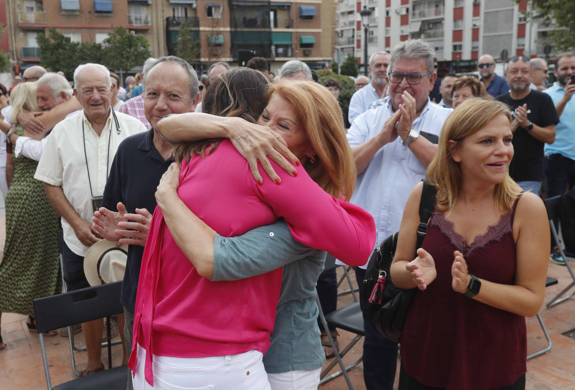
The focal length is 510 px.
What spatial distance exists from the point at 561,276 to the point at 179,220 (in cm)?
506

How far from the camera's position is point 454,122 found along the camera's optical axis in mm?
2119

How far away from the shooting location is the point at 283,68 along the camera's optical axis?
4.50 metres

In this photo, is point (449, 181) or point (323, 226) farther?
point (449, 181)

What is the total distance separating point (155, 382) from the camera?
4.54ft

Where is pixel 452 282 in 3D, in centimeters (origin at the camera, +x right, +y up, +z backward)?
(61, -32, -187)

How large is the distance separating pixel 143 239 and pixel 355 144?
4.77ft

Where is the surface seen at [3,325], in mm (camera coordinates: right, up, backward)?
(-2471, -1137, -4438)

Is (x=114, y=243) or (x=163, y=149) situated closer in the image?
(x=163, y=149)

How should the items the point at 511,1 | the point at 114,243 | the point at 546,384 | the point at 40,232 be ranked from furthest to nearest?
the point at 511,1 > the point at 40,232 > the point at 546,384 > the point at 114,243

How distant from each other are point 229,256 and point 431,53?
2.07 m

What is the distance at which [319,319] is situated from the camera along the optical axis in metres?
3.87

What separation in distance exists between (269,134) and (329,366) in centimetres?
239

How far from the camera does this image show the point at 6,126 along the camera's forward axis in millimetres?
5027

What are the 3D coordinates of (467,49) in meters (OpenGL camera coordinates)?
(18.36, 14.84, -51.97)

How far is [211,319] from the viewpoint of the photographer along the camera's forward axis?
1302 mm

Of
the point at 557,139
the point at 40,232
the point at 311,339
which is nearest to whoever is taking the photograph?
the point at 311,339

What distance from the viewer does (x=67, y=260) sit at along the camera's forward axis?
3.40 m

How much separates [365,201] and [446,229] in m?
0.88

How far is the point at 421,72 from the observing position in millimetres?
2826

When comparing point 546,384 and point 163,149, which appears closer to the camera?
point 163,149

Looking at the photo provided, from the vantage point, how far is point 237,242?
50.6 inches

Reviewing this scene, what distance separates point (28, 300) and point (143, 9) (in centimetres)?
4148
